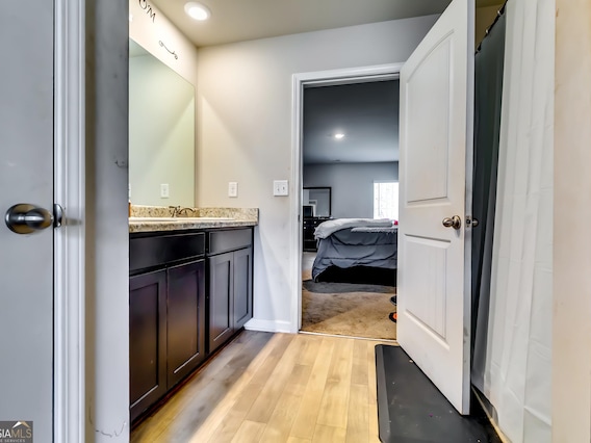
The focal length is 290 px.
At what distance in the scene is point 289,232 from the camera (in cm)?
216

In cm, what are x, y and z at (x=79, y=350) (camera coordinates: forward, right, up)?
(69, -51, -31)

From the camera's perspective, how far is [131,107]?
1.75 m

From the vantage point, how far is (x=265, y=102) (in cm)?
219

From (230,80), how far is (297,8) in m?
0.72

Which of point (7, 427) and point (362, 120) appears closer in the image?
point (7, 427)

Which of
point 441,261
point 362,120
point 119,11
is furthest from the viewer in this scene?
point 362,120

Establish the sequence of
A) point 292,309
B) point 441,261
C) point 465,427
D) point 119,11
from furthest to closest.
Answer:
point 292,309
point 441,261
point 465,427
point 119,11

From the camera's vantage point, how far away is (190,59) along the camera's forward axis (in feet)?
7.40

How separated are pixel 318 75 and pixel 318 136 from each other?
11.1 feet

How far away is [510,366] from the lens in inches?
43.0

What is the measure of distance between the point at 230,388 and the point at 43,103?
54.8 inches

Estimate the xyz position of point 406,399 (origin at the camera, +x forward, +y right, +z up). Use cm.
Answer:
(135, 53, -85)

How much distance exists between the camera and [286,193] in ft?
7.07

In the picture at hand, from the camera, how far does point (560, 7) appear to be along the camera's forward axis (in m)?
0.61

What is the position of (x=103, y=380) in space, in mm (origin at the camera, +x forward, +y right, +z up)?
(765, -508, -420)

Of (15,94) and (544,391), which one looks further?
(544,391)

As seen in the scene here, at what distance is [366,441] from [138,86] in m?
2.24

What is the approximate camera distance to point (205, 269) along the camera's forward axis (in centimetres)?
157

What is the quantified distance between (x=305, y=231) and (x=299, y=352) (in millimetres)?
5762

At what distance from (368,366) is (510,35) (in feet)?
5.82

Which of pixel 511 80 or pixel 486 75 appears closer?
pixel 511 80

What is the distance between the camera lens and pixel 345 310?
266 centimetres
